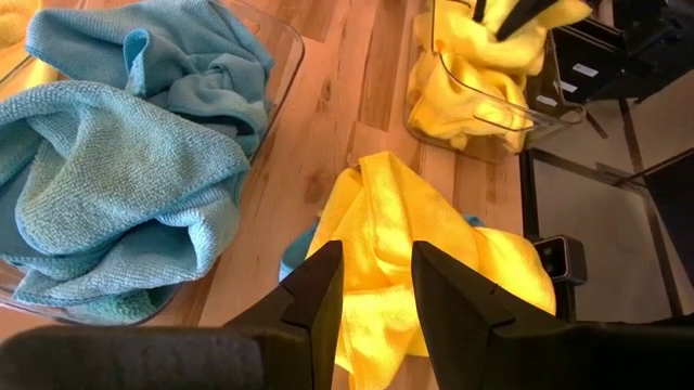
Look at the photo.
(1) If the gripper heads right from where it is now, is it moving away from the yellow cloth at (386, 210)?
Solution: No.
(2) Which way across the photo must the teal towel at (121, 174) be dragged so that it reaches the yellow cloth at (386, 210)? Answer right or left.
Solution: right
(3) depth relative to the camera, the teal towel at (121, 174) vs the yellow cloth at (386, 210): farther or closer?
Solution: closer
